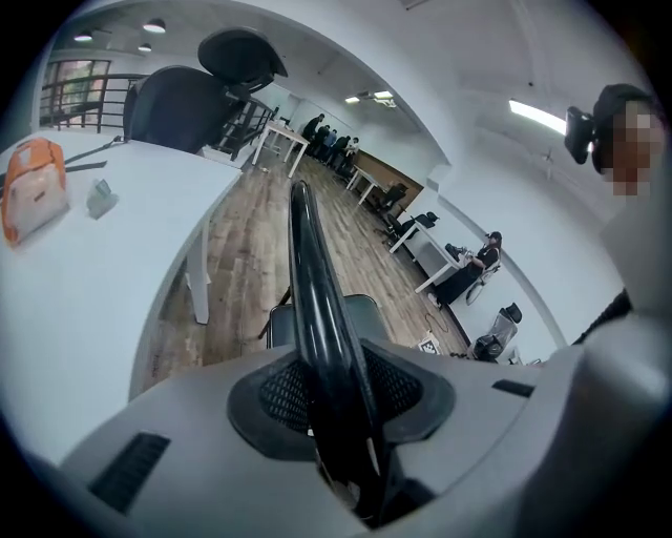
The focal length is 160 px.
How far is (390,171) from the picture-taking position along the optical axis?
13.842ft

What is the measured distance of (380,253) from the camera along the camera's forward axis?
99.92 inches

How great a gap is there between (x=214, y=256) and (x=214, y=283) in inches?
8.49

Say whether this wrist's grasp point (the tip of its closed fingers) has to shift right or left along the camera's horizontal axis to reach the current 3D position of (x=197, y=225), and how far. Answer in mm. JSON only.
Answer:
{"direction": "left", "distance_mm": 194}

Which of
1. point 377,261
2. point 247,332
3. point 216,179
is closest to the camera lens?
point 216,179

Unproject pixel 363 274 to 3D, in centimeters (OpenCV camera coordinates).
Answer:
(33.6, 14.2, 181.8)

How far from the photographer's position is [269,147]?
11.166 ft

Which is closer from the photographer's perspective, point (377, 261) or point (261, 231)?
point (261, 231)

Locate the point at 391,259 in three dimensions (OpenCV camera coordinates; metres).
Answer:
(0.971, -0.063, 2.645)

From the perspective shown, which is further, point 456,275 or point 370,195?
point 370,195

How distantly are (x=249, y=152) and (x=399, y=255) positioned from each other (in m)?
3.470

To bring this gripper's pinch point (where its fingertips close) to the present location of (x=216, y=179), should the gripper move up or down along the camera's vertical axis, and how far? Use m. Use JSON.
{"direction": "up", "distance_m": 0.216}

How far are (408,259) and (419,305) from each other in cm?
140.5

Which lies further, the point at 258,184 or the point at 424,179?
the point at 424,179

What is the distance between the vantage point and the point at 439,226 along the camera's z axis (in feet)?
9.640

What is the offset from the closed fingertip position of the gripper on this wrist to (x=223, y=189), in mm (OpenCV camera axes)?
(-213, -187, 129)

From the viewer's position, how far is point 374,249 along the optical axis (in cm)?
250.2

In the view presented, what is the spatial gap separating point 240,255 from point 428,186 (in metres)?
3.976

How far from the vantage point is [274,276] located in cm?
111.4

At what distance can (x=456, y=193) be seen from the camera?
2603 mm

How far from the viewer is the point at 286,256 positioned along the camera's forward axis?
4.329 feet

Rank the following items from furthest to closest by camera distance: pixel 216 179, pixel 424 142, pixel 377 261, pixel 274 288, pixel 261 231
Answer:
pixel 424 142, pixel 377 261, pixel 261 231, pixel 274 288, pixel 216 179

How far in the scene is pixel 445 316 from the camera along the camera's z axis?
2.335 metres

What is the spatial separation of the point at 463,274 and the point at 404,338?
5.623 feet

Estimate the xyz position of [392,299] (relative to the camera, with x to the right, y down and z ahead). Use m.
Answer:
(0.676, 0.443, 1.782)

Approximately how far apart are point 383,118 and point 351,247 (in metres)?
5.745

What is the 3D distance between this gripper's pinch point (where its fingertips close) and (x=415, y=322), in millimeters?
1992
